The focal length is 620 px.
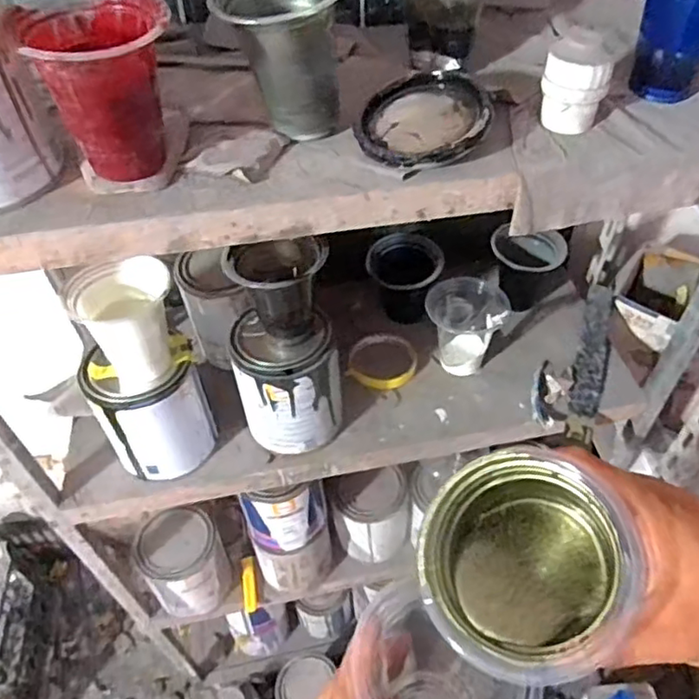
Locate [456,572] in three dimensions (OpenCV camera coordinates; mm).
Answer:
(49, 102, 283)

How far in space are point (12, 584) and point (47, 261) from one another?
1054 millimetres

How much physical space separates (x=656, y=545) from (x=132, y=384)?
0.479m

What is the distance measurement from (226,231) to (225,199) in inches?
0.85

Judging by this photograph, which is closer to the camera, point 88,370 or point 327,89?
point 327,89

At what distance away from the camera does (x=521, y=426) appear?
0.688m

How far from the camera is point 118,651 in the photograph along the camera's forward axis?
1.357 meters

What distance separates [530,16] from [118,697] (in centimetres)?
142.5

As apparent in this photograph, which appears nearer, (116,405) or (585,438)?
(116,405)

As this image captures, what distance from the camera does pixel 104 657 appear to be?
53.45 inches

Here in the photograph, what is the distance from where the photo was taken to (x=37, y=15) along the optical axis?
36.8 cm

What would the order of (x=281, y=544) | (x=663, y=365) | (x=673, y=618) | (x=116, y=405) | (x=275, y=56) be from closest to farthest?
(x=673, y=618) → (x=275, y=56) → (x=116, y=405) → (x=663, y=365) → (x=281, y=544)

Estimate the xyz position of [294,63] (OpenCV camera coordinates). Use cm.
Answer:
(-3.7, -19.6, 42.0)

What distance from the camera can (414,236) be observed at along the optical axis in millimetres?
770

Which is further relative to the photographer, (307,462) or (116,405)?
(307,462)

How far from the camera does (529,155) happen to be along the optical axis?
43.7 centimetres

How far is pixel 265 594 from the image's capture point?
94.3 centimetres

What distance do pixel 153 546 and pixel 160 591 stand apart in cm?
6.0

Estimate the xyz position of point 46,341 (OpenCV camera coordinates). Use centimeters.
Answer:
(-48.4, -1.3, 100.7)

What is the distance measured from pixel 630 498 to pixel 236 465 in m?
0.494

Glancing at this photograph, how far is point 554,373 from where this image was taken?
73.7cm

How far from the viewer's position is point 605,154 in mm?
433

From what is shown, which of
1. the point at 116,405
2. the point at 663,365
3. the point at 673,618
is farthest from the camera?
the point at 663,365
